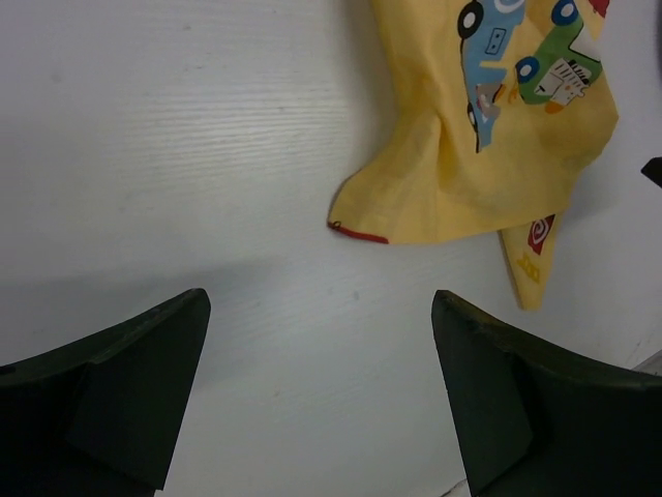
Prompt: Under 10 centimetres from my fingertips to the red tag located at (541,228)? True or false?
Response: false

